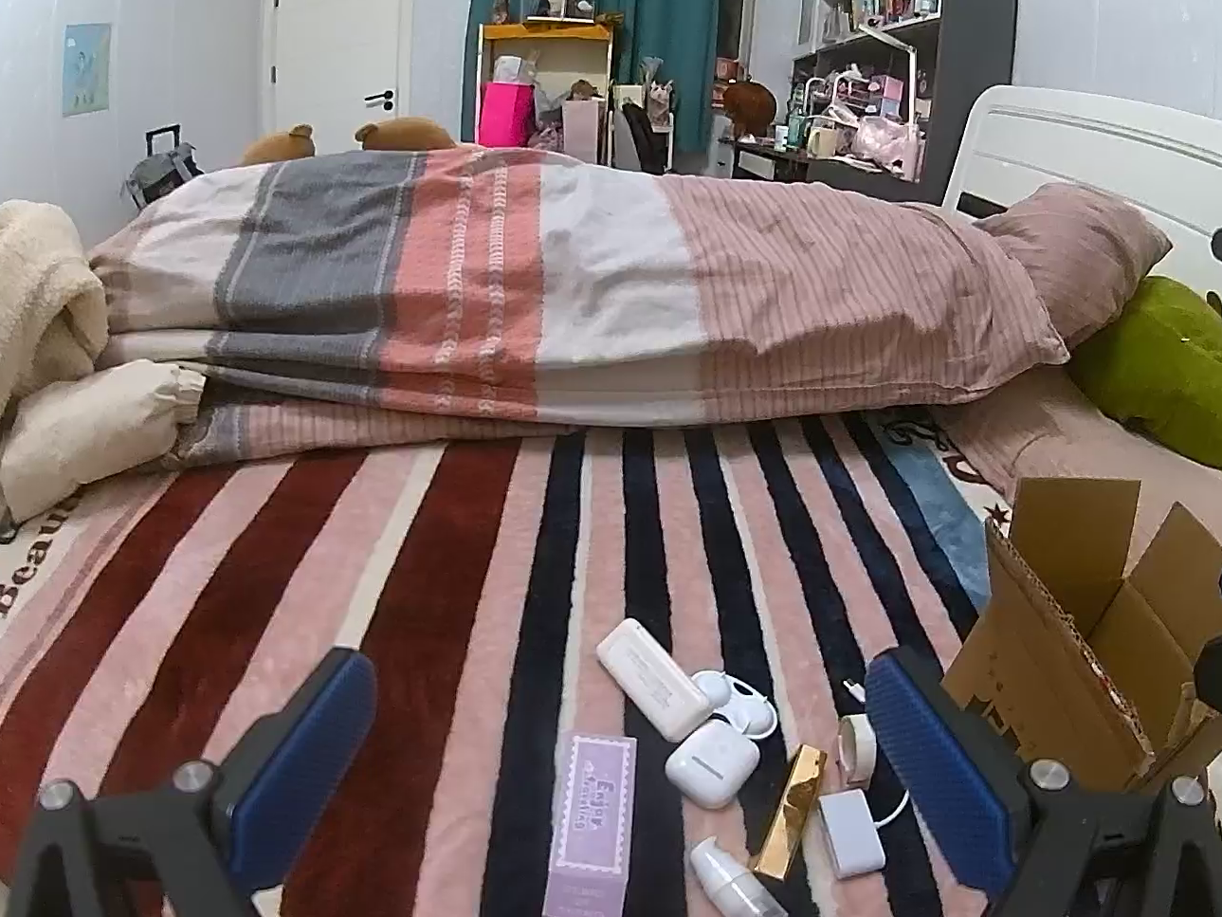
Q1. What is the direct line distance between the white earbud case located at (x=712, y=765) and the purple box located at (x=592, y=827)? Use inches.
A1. approx 3.1 inches

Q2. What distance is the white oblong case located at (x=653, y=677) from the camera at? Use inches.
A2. Its depth is about 13.2 inches.

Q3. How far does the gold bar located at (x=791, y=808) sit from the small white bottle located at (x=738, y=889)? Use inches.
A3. Approximately 2.3 inches.

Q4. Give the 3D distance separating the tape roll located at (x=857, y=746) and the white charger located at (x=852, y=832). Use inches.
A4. About 2.0 inches, straight-line.

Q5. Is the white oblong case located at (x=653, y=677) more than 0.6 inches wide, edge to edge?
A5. yes

